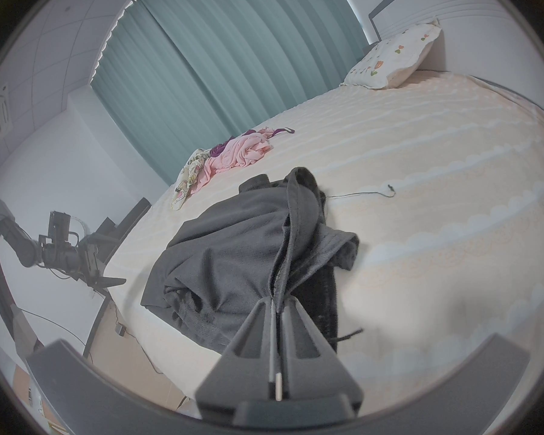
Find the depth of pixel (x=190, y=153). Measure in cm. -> It's about 190.6 cm away.
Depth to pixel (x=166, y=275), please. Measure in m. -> Maybe 0.173 m.
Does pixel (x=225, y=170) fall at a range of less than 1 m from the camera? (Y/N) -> Y
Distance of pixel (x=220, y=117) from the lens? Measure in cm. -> It's about 149.7 cm away.
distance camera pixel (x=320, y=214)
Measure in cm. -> It's about 13.9 cm away.
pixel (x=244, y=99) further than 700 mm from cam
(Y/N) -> Y
